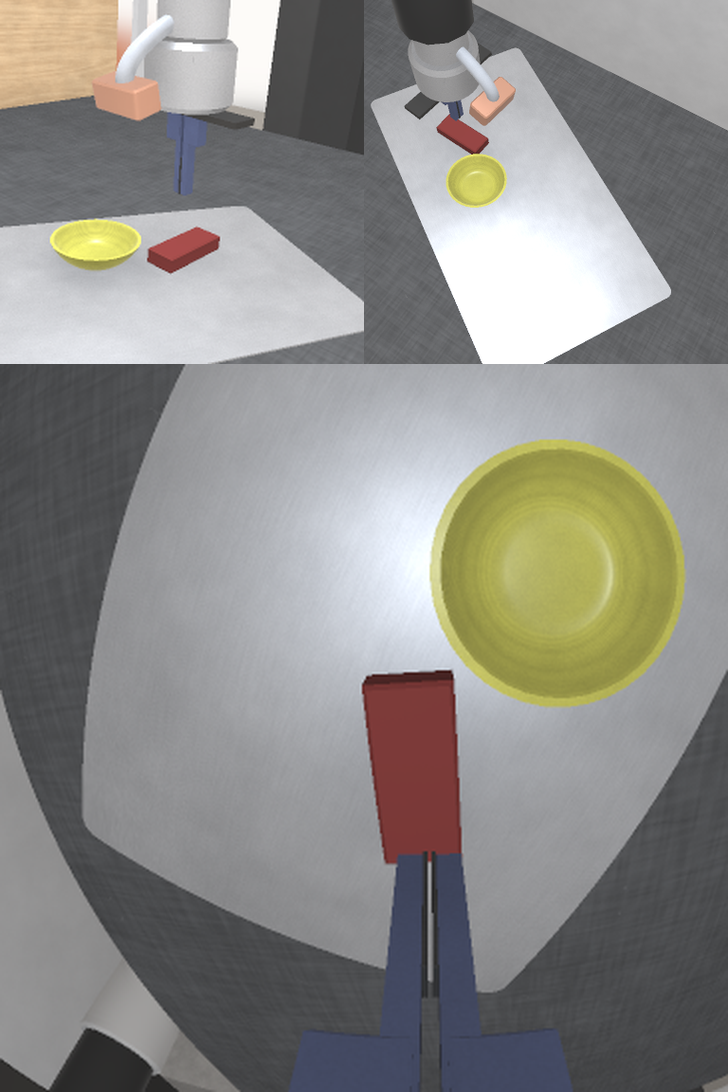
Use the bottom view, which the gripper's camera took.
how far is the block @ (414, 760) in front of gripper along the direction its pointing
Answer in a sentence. Measured along the approach axis, the fingertips are short of the block @ (414, 760) by 4.8 centimetres.
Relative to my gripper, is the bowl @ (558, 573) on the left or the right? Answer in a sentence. Aligning the TCP with the bowl @ (558, 573) requires a shift to the right.
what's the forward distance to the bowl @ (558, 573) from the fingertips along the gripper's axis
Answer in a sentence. Along where the gripper points, the separation between its tips and the bowl @ (558, 573) is 5.8 centimetres.
